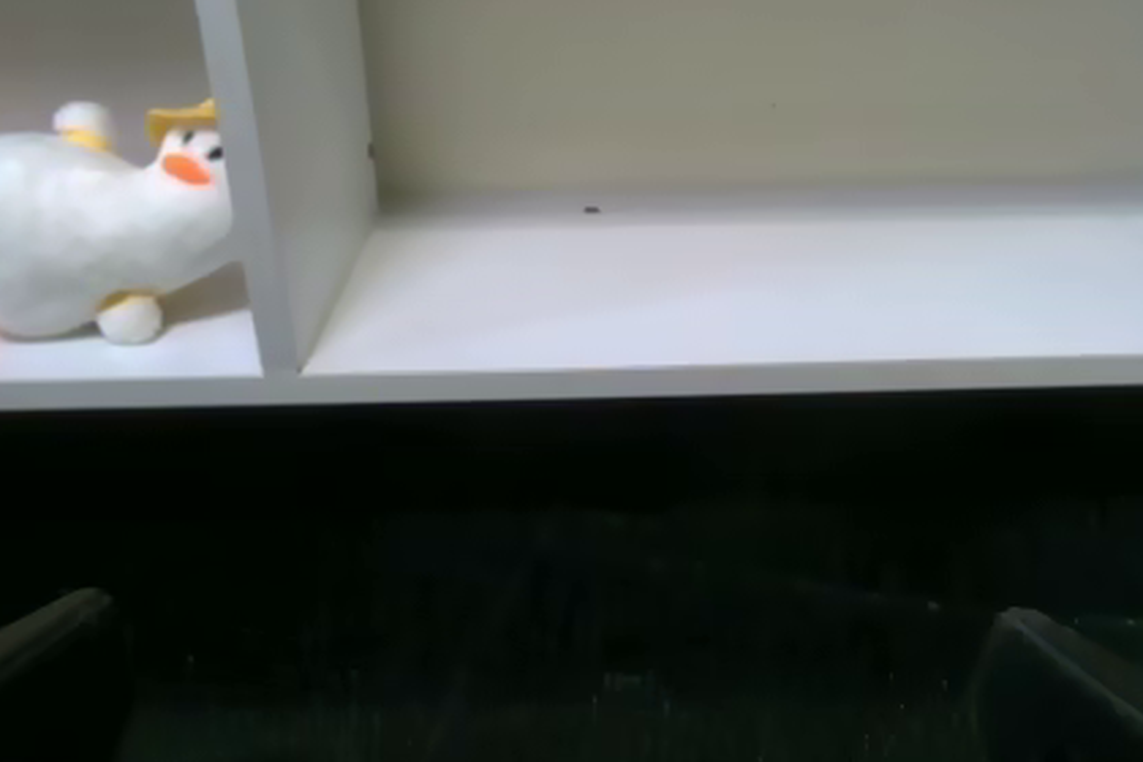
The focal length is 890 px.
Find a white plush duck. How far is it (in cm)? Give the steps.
Location: (77, 232)
Opposite edges: (15, 135), (19, 337)
Span in the image = sqrt((19 - 15)**2 + (337 - 135)**2) = 202 px
Actual span ~ 7.5 cm
Distance from the camera = focal length * actual span / span in the image = 890 * 7.5 / 202 = 33.0 cm
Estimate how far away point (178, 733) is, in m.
0.286
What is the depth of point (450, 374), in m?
0.317
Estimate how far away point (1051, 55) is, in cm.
45.3
